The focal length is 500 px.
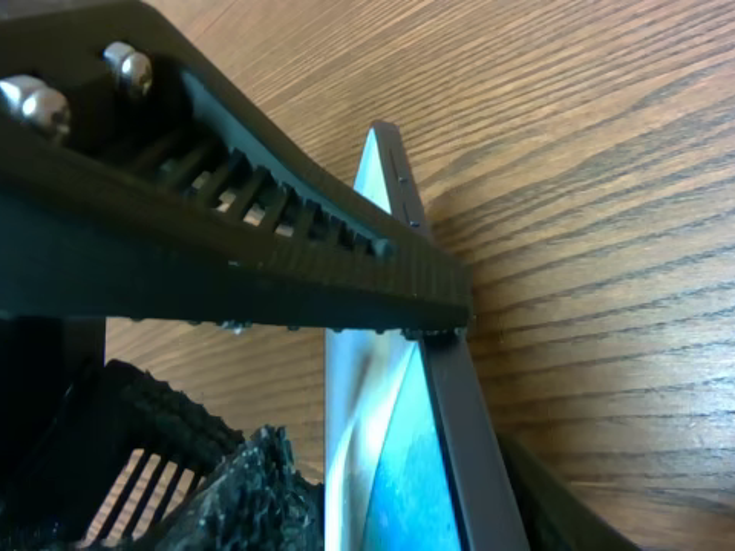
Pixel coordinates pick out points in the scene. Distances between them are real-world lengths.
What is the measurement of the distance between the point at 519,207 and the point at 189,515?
0.143 meters

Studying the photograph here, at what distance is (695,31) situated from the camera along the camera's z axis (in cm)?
14.8

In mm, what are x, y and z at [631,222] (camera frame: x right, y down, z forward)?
(79, -16, 144)

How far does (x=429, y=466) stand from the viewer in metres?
0.071

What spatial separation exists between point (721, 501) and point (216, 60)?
16.27 inches

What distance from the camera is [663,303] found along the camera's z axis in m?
0.131

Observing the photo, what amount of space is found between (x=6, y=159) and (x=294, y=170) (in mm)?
42

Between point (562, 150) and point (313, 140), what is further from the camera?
point (313, 140)

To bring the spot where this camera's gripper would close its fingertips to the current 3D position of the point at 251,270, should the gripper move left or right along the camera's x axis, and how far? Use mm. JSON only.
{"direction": "left", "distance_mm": 18}

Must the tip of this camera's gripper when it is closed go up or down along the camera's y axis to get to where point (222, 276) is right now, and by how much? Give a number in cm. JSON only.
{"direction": "up", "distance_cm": 3.4}

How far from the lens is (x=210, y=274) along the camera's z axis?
5.6cm

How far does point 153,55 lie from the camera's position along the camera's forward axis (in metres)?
0.078

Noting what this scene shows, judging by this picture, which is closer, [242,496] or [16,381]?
[242,496]

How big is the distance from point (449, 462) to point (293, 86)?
28.0 centimetres

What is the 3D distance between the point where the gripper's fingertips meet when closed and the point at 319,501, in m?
0.045

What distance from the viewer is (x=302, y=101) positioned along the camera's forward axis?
0.290m

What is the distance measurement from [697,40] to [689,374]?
103 mm

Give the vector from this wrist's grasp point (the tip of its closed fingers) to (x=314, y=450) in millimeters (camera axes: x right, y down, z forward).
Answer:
(-26, 36, 105)

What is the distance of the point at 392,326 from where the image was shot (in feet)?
0.238

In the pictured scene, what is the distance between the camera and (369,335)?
4.41 inches

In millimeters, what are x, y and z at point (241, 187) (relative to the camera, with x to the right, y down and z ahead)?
(-21, -14, 82)

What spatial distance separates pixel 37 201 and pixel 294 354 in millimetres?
184

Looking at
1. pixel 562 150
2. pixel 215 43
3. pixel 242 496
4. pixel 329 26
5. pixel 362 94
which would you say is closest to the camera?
pixel 242 496

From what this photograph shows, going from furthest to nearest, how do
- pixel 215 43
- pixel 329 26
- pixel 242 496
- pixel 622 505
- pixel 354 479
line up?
pixel 215 43 > pixel 329 26 > pixel 622 505 > pixel 354 479 > pixel 242 496

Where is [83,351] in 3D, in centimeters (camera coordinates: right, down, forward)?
(-7.4, 2.0, 13.4)

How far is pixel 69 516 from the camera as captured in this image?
115mm

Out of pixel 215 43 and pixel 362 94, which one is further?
pixel 215 43
